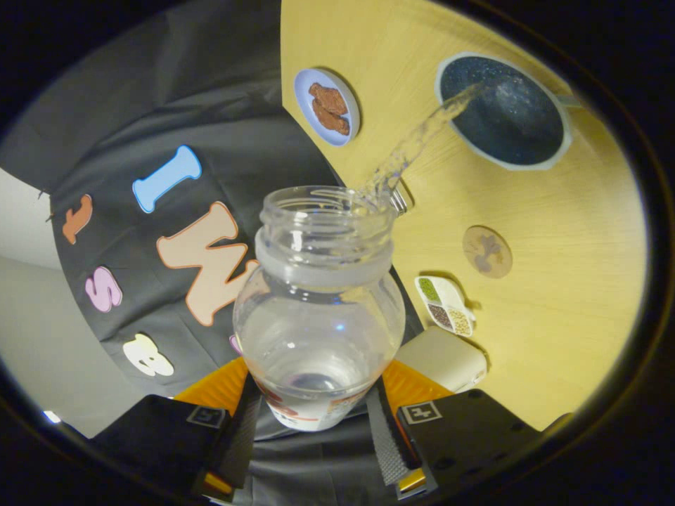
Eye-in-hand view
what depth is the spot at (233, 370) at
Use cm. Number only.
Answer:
10.1
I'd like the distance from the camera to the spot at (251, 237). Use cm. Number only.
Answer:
66.5
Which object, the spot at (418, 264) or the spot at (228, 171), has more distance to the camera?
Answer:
spot at (228, 171)
